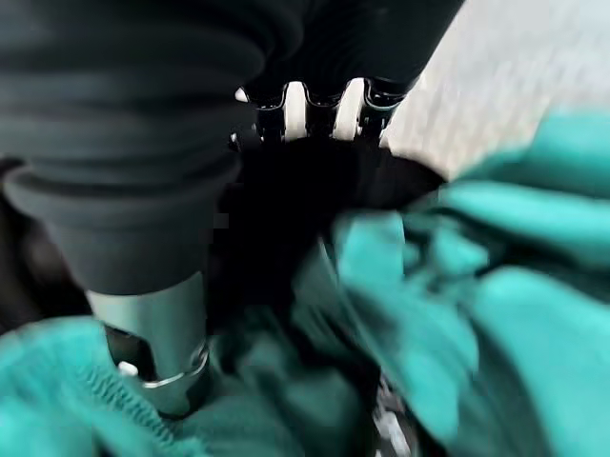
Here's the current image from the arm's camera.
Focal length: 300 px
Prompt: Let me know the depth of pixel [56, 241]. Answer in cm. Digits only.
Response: 6.8

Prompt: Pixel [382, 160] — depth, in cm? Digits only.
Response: 14.9

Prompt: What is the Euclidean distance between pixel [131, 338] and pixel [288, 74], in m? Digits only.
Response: 0.088

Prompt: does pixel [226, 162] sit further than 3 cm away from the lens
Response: yep

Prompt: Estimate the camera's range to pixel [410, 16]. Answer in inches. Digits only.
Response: 2.8

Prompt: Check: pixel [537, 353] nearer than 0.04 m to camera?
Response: nope

